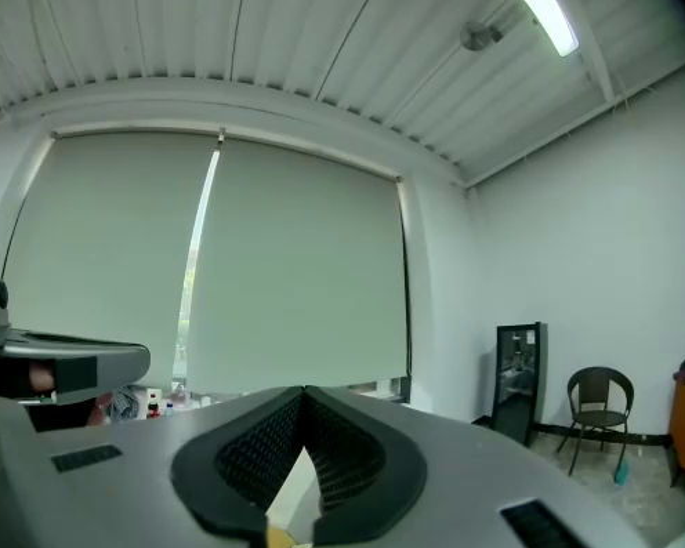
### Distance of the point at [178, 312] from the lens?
100.8 centimeters, roughly.

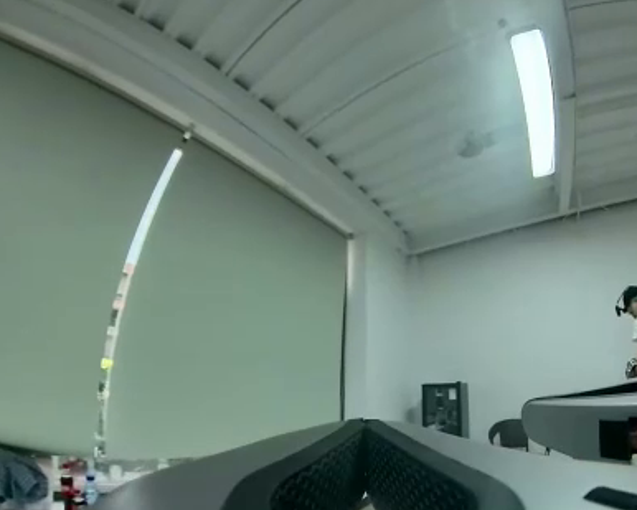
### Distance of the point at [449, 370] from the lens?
231.6 centimeters, roughly.

